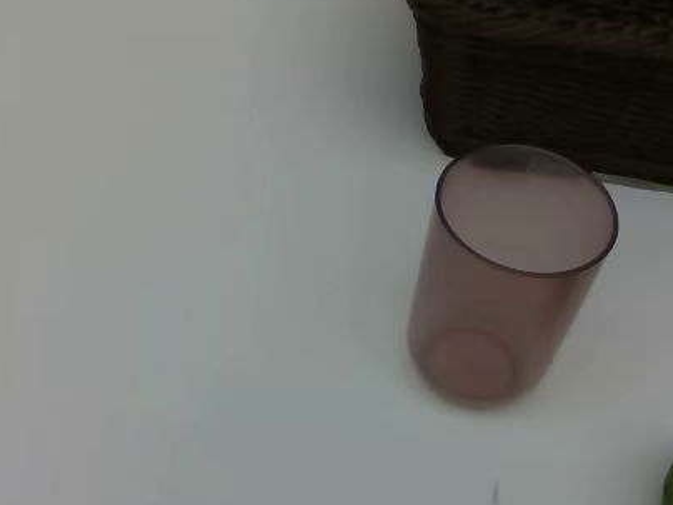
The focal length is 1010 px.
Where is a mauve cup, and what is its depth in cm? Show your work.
Position in the image: (523, 229)
Opposite edges: (487, 403), (539, 150)
Span in the image = sqrt((539 - 487)^2 + (403 - 150)^2) = 258 px
True span ≈ 10.5 cm
Depth = focal length * true span / span in the image = 1010 * 10.5 / 258 = 41.1 cm
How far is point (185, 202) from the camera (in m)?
0.488
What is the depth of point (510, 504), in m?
0.409
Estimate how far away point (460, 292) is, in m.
0.373
